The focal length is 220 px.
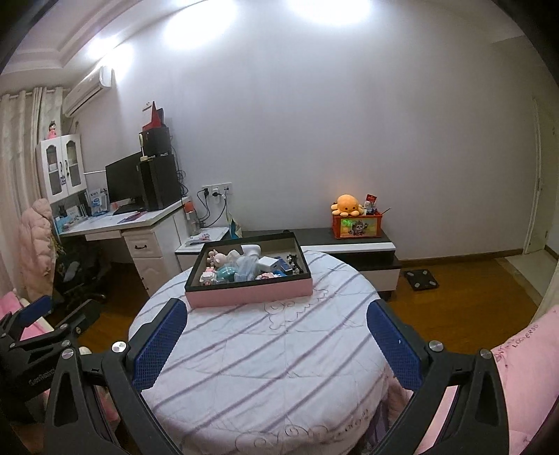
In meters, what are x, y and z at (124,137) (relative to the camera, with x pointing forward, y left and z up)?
(1.453, 1.392, 0.946)

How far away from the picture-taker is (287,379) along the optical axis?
277mm

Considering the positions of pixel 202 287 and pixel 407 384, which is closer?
pixel 407 384

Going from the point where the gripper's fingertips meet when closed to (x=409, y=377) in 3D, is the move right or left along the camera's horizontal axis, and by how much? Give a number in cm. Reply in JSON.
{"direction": "right", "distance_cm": 5.1}

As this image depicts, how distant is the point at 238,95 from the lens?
1262 mm

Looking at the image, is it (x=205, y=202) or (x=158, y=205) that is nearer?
(x=158, y=205)

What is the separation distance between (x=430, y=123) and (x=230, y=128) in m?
1.524

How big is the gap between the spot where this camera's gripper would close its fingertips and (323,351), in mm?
253

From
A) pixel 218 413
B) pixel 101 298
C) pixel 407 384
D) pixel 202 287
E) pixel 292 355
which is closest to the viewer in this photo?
pixel 407 384

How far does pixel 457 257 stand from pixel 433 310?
848 millimetres

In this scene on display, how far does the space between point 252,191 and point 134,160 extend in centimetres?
101.3

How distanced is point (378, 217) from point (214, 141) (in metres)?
1.274

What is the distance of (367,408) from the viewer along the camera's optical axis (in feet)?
0.715

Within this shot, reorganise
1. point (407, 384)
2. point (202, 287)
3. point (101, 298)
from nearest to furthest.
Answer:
point (407, 384) → point (202, 287) → point (101, 298)

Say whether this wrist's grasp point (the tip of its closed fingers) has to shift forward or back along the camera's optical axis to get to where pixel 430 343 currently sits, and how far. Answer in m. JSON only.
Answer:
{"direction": "back", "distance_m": 0.066}

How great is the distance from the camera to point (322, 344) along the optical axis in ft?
1.092

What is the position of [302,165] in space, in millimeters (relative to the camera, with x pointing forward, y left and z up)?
(1435, -190, 519)

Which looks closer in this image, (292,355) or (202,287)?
(292,355)

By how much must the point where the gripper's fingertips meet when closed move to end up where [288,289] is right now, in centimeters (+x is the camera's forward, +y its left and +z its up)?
(32.2, -2.7, -6.9)

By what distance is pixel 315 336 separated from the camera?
1.157 ft

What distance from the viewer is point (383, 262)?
4.150ft

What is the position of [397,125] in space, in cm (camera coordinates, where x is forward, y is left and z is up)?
(120.5, -87.3, 82.3)

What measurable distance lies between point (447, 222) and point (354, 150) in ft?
3.459

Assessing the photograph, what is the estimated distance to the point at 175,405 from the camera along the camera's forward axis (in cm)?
22.9

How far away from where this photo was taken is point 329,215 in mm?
1561

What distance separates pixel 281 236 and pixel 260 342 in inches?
14.11

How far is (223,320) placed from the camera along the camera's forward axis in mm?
412
